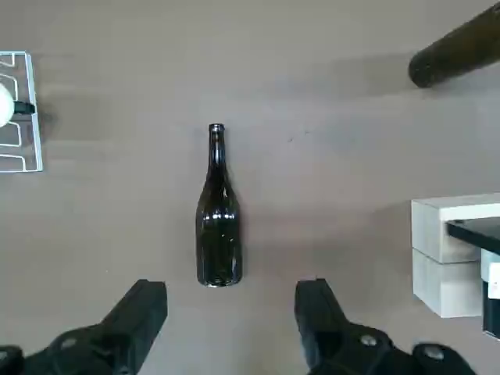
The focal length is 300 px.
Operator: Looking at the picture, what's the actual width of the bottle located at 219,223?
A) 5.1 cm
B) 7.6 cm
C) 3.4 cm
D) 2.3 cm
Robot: B) 7.6 cm
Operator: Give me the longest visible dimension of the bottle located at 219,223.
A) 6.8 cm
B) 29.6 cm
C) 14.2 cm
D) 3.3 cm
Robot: B) 29.6 cm
